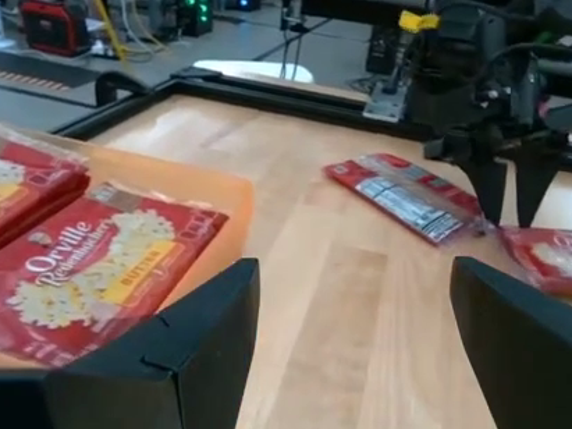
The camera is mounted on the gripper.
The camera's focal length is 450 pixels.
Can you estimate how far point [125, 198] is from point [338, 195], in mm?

209 mm

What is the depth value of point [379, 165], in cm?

50.7 cm

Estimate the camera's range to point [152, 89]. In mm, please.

628 mm

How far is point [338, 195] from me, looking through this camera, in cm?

45.5 cm

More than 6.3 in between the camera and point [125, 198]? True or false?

true

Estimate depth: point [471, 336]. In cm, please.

9.2 cm

